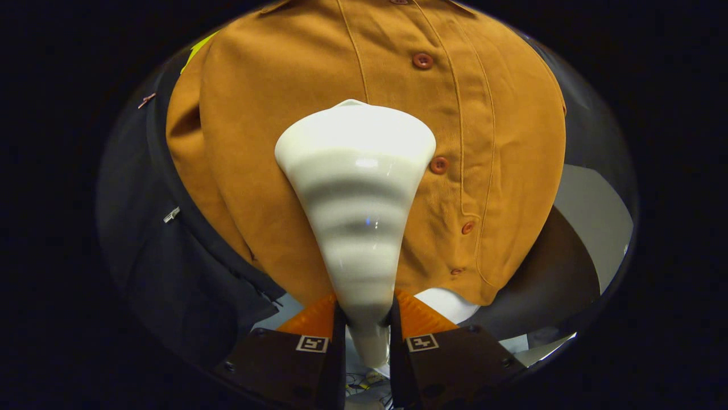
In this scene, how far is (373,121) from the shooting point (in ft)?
0.328

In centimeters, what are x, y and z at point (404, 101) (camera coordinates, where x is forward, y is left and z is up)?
(10.4, -2.4, 8.7)

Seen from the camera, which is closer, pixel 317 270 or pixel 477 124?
pixel 477 124

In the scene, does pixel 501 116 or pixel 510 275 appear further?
pixel 510 275

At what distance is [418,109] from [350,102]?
0.047 m

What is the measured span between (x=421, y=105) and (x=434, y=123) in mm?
19

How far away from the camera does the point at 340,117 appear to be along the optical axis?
0.099 m

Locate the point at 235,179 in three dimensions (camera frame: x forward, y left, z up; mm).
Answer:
(114, 102, 29)

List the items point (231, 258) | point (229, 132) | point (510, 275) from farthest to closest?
point (231, 258), point (510, 275), point (229, 132)

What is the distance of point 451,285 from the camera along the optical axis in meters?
0.230

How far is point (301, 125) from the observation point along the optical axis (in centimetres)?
10.3

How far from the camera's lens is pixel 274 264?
166mm

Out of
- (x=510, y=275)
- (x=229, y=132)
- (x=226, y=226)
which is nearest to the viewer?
(x=229, y=132)

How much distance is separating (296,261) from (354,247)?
0.313 feet

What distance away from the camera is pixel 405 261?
19.3cm

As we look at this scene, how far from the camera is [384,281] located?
110mm

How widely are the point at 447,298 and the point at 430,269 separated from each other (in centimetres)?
12.8

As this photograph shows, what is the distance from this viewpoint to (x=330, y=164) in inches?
3.91

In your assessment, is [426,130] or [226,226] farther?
[226,226]

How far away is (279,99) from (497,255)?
0.948 feet

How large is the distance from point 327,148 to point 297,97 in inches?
2.08

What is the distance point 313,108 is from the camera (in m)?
0.103

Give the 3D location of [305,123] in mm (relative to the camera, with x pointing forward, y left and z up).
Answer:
(102, 40, 65)
